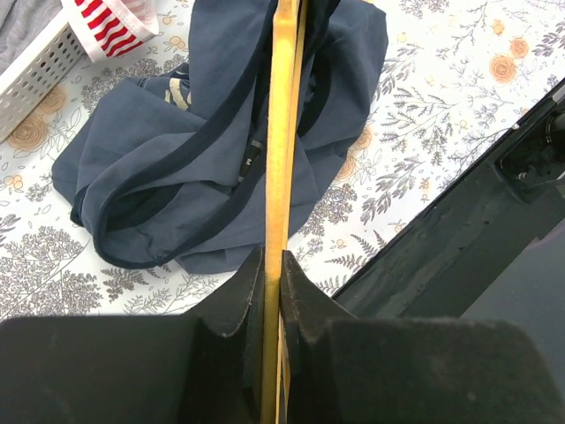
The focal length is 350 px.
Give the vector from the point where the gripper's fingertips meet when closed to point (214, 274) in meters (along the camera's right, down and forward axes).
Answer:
(-0.063, 0.044, 0.212)

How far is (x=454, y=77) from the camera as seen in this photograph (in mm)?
429

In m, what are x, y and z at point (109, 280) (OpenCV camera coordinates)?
(-0.167, 0.066, 0.346)

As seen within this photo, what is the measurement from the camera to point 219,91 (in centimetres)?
30.6

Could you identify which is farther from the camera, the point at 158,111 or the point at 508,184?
the point at 508,184

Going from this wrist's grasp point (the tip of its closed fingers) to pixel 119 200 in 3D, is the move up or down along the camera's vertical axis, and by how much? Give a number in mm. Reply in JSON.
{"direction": "up", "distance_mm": 31}

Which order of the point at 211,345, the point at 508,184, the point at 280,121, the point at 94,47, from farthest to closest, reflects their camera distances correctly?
the point at 508,184, the point at 94,47, the point at 280,121, the point at 211,345

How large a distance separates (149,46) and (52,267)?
0.817 ft

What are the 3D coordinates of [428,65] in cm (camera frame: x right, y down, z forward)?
(18.9, -18.4, 42.4)

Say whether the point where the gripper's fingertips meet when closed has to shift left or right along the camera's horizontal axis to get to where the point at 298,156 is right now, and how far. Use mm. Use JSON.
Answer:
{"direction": "right", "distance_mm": 25}

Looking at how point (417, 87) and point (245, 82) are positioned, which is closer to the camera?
point (245, 82)

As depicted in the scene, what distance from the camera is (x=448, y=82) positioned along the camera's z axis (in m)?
0.427

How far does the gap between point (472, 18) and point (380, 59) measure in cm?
18.4

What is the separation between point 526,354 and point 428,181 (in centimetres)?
41.7

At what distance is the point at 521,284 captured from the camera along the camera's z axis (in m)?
0.425

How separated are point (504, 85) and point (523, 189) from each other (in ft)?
0.447

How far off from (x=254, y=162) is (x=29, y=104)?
22.2 centimetres

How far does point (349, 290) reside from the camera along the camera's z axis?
0.388 meters

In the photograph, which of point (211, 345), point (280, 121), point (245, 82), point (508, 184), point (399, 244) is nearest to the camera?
point (211, 345)

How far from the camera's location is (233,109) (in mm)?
267

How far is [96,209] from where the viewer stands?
0.931 feet

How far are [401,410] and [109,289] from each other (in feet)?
1.206

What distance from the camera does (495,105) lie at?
0.437 metres

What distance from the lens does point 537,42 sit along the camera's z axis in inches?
17.88

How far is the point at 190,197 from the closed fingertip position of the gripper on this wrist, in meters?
0.160

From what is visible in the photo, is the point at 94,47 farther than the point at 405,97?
No

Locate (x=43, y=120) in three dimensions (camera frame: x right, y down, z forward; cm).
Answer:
(-23.4, -9.5, 34.5)
